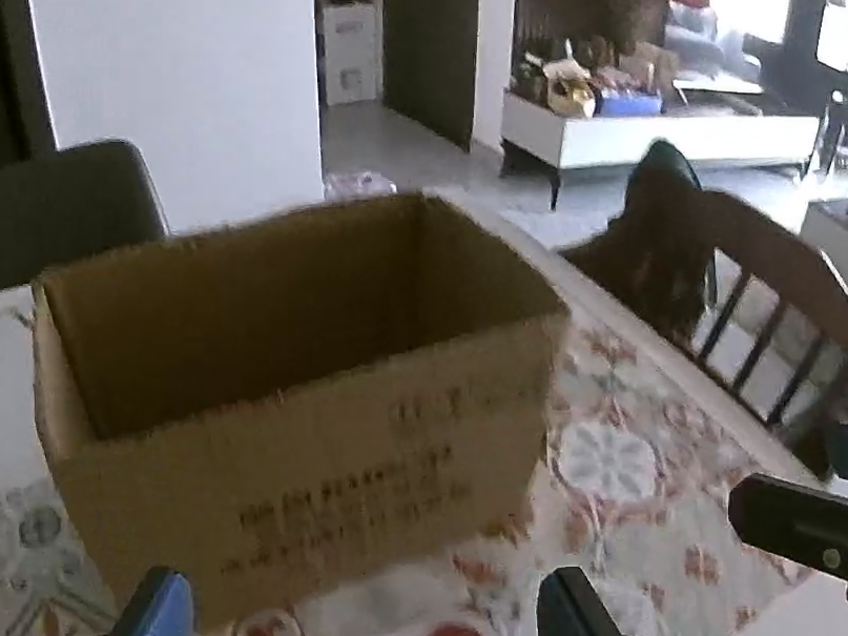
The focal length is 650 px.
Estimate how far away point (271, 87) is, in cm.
129.3
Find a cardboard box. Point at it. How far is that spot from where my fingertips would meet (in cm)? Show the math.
Where the fingertips would meet: at (363, 580), depth ~ 13.1 cm
Cardboard box: at (287, 406), depth ~ 23.8 cm
Ahead = object depth - fingertip depth = 23.8 - 13.1 = 10.7 cm
Right of the fingertips ~ -2.8 cm
Down from the fingertips ~ -3.7 cm
Total distance = sqrt(ahead**2 + right**2 + down**2) = sqrt(10.7**2 + (-2.8)**2 + (-3.7)**2) = 11.7 cm
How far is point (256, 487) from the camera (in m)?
0.261
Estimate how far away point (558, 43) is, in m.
2.227
